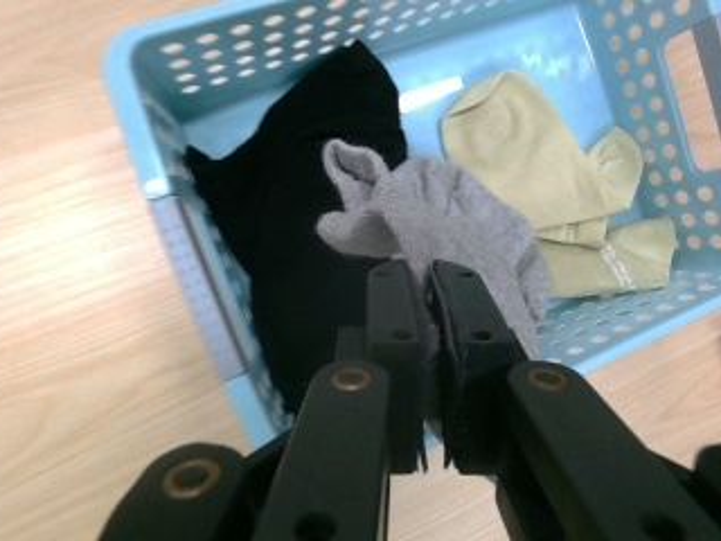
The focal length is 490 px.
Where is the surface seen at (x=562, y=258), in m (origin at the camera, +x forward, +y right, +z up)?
(0.309, 0.129, 0.008)

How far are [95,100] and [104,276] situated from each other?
94 mm

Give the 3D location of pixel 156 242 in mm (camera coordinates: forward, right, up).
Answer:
(273, -113, 16)

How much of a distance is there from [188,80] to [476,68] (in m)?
0.17

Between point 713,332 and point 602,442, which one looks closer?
point 602,442

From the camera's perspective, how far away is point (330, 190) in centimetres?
27.5

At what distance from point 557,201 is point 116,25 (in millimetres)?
273

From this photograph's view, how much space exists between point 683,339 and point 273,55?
34.0 cm

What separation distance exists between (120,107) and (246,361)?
114 mm

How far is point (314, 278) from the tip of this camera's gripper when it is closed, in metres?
0.17

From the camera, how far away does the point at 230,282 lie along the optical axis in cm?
25.4

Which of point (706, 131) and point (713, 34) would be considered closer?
point (713, 34)

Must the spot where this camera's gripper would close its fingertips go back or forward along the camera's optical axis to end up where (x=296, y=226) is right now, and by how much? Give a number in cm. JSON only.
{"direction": "forward", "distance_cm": 15.9}

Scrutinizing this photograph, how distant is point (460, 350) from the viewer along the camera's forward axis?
79mm

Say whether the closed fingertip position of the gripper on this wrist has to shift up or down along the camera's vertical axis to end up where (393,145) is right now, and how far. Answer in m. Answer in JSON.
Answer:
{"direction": "up", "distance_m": 0.079}

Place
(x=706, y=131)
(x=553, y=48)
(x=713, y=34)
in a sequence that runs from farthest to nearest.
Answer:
(x=706, y=131), (x=553, y=48), (x=713, y=34)

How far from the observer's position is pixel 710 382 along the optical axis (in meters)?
0.36

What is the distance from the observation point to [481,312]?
0.09 m

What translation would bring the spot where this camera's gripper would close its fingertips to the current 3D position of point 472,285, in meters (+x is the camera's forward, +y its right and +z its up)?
(-0.016, 0.010, 0.005)

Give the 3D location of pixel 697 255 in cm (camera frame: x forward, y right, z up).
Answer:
(30.1, 21.2, 0.9)

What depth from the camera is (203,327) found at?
7.93 inches

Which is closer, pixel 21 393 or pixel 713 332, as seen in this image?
pixel 21 393

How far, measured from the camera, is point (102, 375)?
0.27 meters

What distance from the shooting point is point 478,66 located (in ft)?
1.00

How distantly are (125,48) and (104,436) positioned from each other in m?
0.20

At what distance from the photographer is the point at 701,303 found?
255 mm

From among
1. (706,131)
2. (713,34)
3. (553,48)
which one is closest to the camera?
(713,34)
